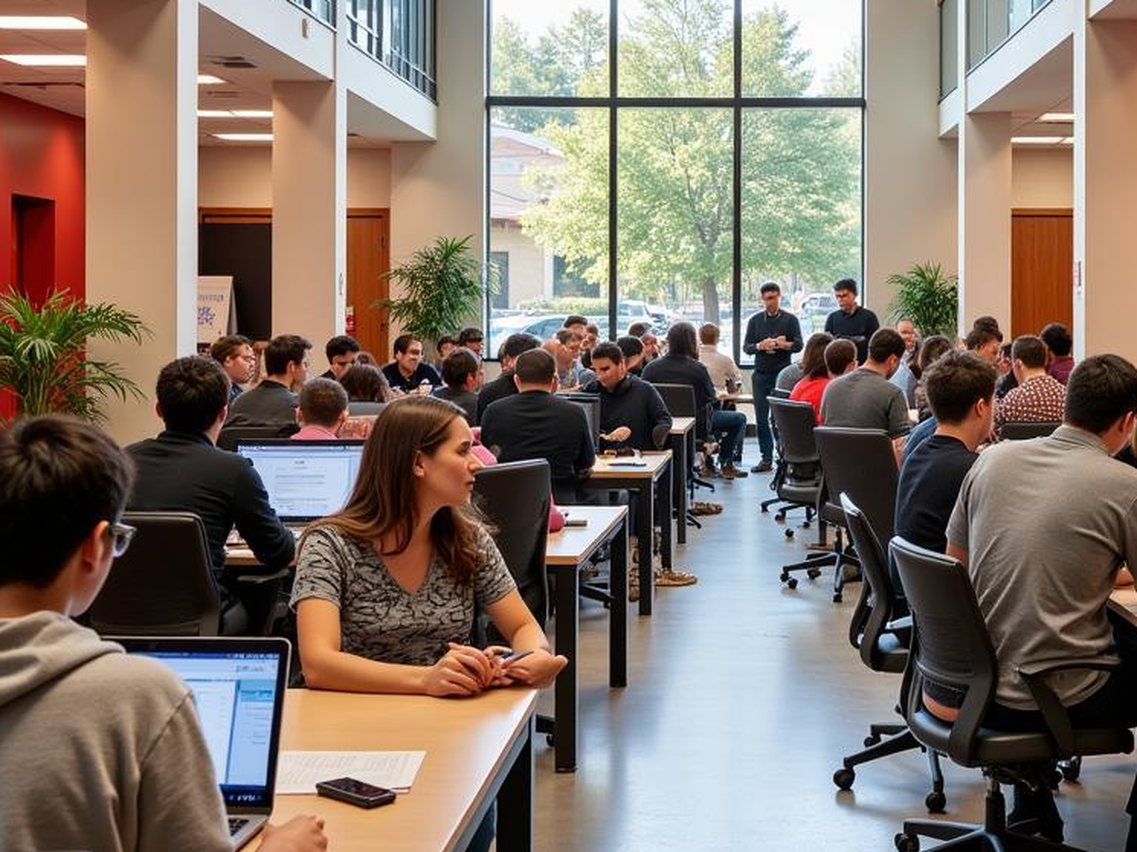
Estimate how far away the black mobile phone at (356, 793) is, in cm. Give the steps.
Opposite edges: (318, 782), (393, 803)
Real span across the line of sight ≈ 11.5 cm
Span in pixels = √((393 - 318)² + (803 - 782)²) = 78 px
Focal length ≈ 1450 px
Distance = focal length × real span / span in pixels = 1450 × 11.5 / 78 = 213.8 cm
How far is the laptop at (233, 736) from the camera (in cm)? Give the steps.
Opposite edges: (122, 639), (240, 851)
Real span across the line of sight ≈ 33.0 cm
Span in pixels = √((240 - 122)² + (851 - 639)²) = 243 px
Distance = focal length × real span / span in pixels = 1450 × 33.0 / 243 = 196.9 cm
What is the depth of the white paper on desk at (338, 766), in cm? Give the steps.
Opposite edges: (277, 771), (419, 772)
Real span across the line of sight ≈ 22.6 cm
Span in pixels = √((419 - 277)² + (772 - 771)²) = 142 px
Distance = focal length × real span / span in pixels = 1450 × 22.6 / 142 = 230.8 cm
